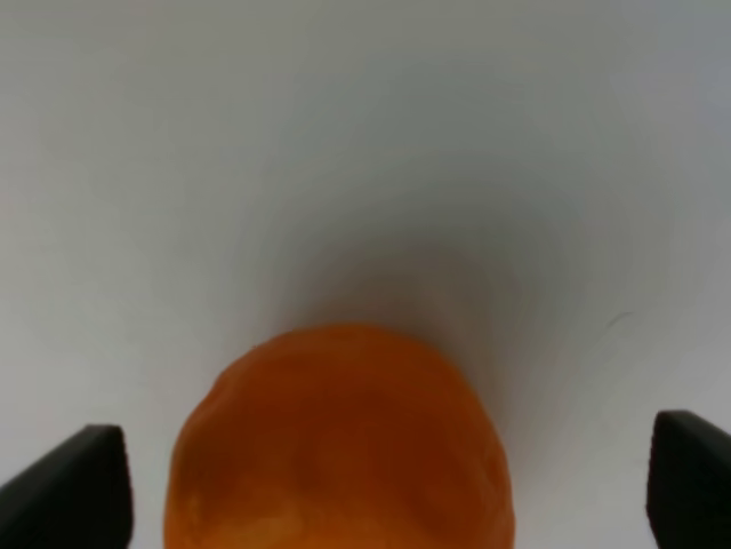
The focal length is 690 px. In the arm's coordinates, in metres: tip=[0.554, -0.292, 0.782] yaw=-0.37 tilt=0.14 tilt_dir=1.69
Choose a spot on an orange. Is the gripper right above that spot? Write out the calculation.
Orange: at (336, 446)
Spot straight below the gripper: (390, 456)
Gap right in the image ≈ -0.010 m
Gap up in the image ≈ 0.003 m
Image right, in the arm's axes = (cos(yaw), sin(yaw)) = (cos(-0.37), sin(-0.37)) = (0.932, -0.362)
Image up, in the arm's axes = (-sin(yaw), cos(yaw)) = (0.362, 0.932)
Move = gap right · image right + gap up · image up = -0.010 · (0.932, -0.362) + 0.003 · (0.362, 0.932) = (-0.008, 0.006) m
New position = tip + move = (0.554, -0.292) + (-0.008, 0.006) = (0.546, -0.286) m
Length of the move = √((-0.008)² + 0.006²) = 0.010 m
Lined up (within 0.02 m)? 0.010 < 0.02, so yes
